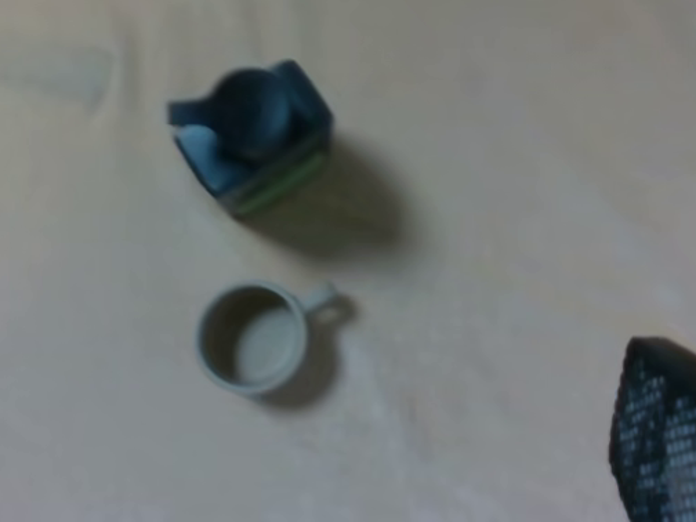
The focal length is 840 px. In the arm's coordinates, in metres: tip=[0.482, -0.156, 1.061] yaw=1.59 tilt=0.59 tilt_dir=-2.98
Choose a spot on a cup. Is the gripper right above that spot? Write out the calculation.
Cup: at (254, 337)
Going straight down, the gripper lands at: (306, 360)
Offset right in the image ≈ -0.026 m
Offset up in the image ≈ 0.011 m
Image right, in the arm's axes = (cos(yaw), sin(yaw)) = (cos(1.59), sin(1.59)) = (-0.019, 1.000)
Image up, in the arm's axes = (-sin(yaw), cos(yaw)) = (-1.000, -0.019)
Move = offset right × image right + offset up × image up = -0.026 × (-0.019, 1.000) + 0.011 × (-1.000, -0.019) = (-0.011, -0.026) m
Target = tip + move = (0.482, -0.156) + (-0.011, -0.026) = (0.471, -0.182) m
Length of the move = √((-0.011)² + (-0.026)²) = 0.028 m
Lined up (within 0.02 m)? 0.028 ≥ 0.02, so no
